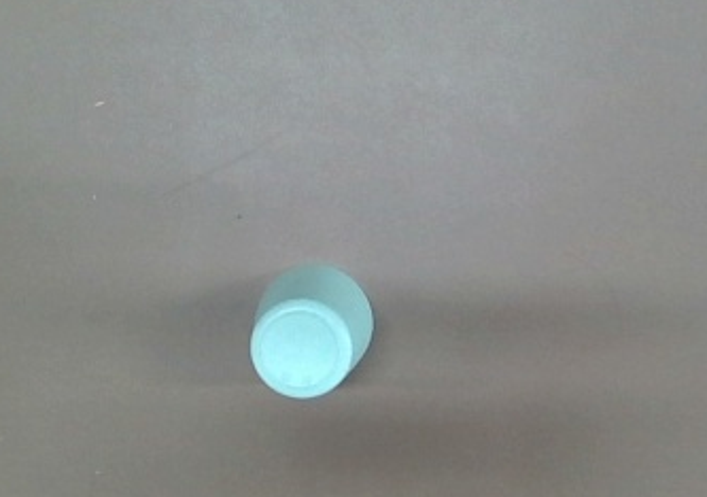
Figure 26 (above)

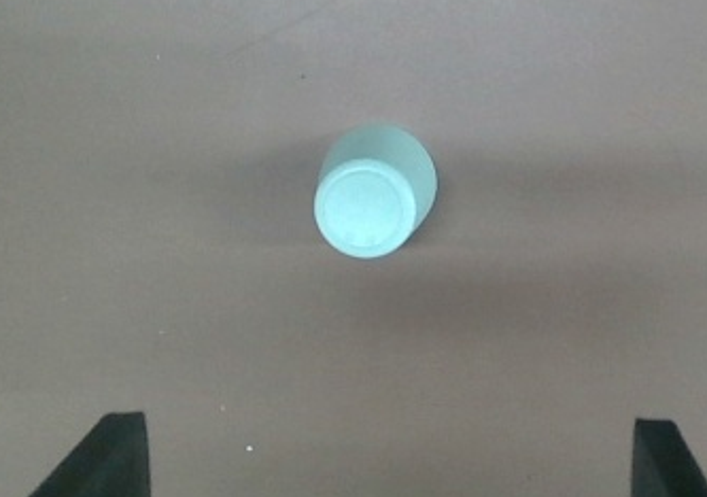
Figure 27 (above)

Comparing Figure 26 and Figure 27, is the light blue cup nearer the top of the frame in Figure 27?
yes
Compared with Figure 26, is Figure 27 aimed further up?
no
